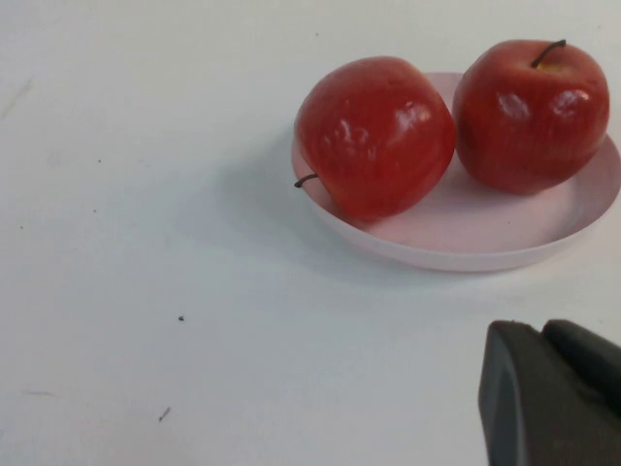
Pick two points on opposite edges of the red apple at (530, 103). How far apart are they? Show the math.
Real size ≈ 7.9 cm
Edge pixels: (530, 40), (530, 193)
Size in the image = 193 − 40 = 153 px
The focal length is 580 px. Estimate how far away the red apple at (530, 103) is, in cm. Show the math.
Distance from the camera = focal length × real size ÷ size in the image = 580 × 7.9 ÷ 153 = 29.9 cm
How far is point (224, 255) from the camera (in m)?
0.318
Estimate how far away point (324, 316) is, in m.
0.281
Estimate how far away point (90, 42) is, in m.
0.538
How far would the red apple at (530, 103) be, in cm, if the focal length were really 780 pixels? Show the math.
Distance from the camera = focal length × real size ÷ size in the image = 780 × 7.9 ÷ 153 = 40.3 cm
